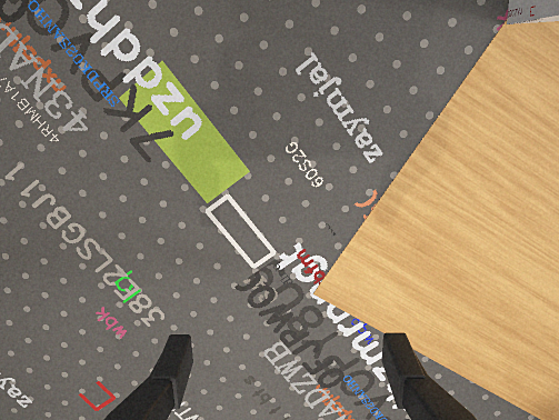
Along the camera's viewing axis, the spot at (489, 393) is 259mm out.
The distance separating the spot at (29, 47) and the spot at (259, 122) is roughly 108mm.
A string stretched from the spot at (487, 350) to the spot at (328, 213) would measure 119mm.
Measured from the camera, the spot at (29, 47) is 201mm away.
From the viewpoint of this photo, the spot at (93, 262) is 233mm away.
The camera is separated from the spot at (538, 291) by 238mm.
